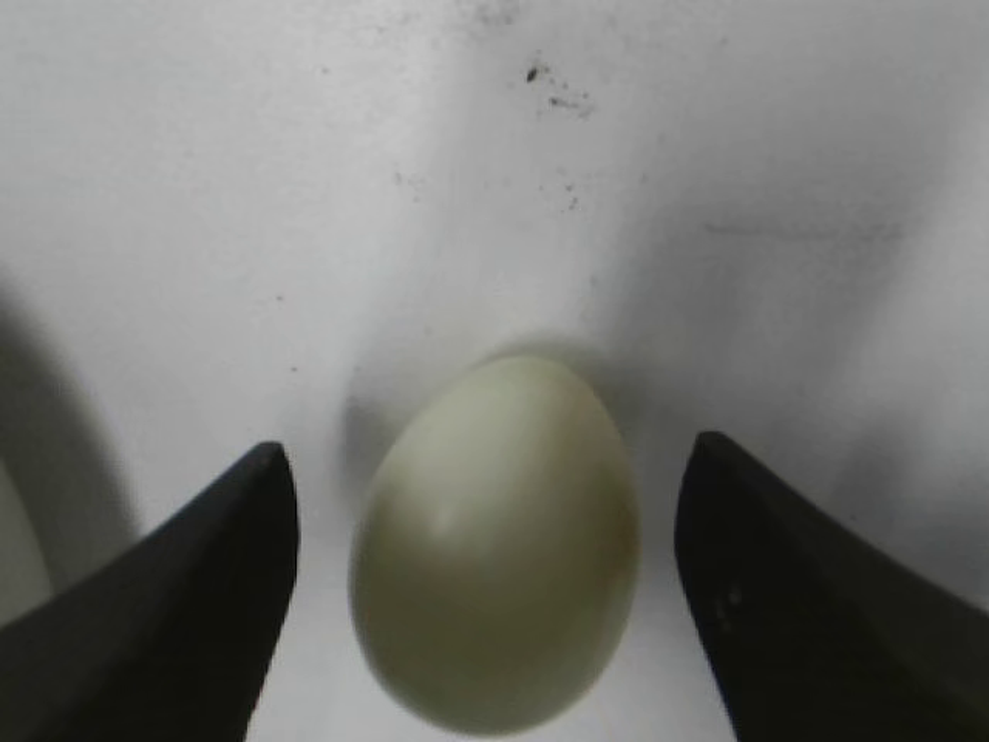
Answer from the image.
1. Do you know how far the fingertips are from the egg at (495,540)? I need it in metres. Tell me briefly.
0.015 m from the fingertips.
